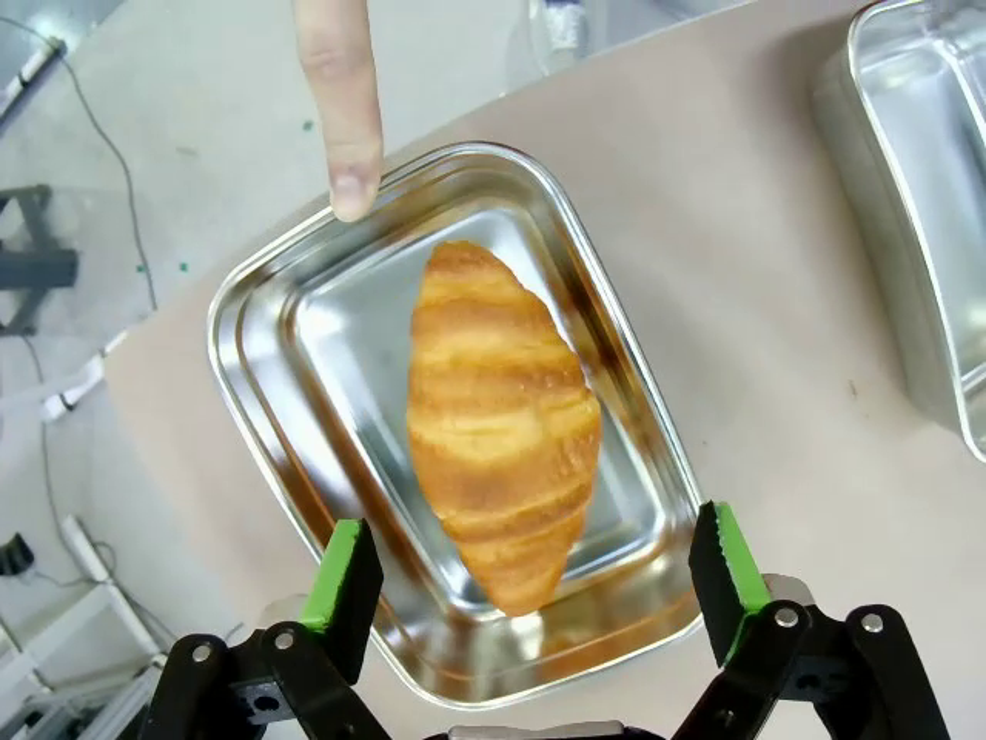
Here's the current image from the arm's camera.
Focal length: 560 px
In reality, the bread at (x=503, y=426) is 0.07 m wide.
